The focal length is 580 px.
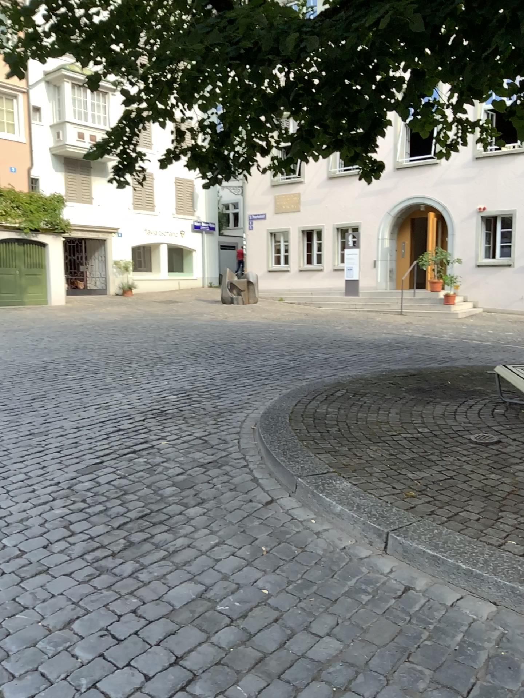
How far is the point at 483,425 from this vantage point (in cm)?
470

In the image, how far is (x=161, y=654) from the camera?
7.04ft

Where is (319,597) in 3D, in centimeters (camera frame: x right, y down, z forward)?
(24, 107, 248)

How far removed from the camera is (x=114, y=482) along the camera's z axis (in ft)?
12.5

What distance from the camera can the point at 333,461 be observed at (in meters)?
3.92

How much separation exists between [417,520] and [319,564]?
59 centimetres

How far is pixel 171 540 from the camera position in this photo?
9.88 feet

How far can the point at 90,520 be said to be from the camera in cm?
325

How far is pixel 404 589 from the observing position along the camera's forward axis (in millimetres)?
2506

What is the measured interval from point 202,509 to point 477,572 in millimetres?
1548

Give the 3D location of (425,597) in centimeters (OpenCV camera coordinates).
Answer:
(68, 105, 244)

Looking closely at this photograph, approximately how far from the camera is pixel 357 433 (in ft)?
14.9

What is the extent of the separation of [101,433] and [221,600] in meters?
2.63

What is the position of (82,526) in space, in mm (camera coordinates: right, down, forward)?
(-996, 986, 3188)

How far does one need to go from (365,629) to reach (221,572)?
73 centimetres

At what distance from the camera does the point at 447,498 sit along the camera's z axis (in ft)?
10.7
